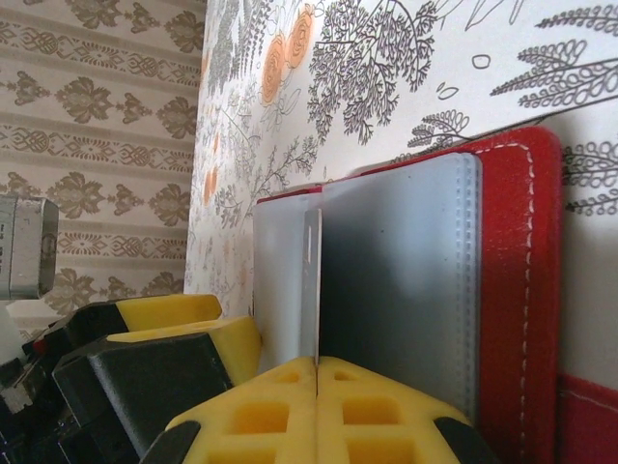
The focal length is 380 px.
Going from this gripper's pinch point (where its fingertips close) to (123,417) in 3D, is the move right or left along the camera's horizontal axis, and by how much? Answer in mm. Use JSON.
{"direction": "left", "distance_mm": 62}

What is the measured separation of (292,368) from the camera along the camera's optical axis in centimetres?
8.3

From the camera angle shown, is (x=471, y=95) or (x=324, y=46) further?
(x=324, y=46)

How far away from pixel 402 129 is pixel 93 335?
0.682 ft

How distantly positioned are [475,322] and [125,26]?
0.682 metres

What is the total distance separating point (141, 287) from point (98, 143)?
227 mm

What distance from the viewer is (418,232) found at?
8.5 centimetres

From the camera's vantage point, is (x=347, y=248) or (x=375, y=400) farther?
(x=347, y=248)

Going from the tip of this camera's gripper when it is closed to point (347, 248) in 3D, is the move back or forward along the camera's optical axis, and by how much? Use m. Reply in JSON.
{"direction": "forward", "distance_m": 0.021}

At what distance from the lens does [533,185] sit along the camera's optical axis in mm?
60

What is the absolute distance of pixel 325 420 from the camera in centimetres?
6.3

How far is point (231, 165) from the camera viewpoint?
1.013 ft

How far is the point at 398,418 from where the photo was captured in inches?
2.68

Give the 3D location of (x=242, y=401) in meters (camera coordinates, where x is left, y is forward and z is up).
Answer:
(0.013, 0.071, -0.032)

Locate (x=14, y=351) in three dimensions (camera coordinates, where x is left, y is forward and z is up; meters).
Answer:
(0.131, 0.165, -0.053)

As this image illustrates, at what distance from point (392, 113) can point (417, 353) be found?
0.221 ft

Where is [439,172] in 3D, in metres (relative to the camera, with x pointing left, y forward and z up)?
(-0.027, 0.079, 0.012)

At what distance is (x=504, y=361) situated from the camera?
64mm

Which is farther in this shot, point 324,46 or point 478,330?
point 324,46

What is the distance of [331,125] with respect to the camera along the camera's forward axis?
14.7 cm

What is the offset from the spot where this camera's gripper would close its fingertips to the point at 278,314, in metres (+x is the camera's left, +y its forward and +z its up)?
(0.014, 0.057, 0.003)

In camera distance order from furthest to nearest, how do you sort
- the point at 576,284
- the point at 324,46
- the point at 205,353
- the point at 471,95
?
the point at 324,46 > the point at 205,353 > the point at 471,95 > the point at 576,284

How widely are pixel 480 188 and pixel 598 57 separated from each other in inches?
1.06

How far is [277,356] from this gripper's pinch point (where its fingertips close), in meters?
0.058

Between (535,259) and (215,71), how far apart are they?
43.0 cm

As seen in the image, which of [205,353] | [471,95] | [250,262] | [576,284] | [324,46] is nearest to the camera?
[576,284]

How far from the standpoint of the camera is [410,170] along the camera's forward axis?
88 millimetres
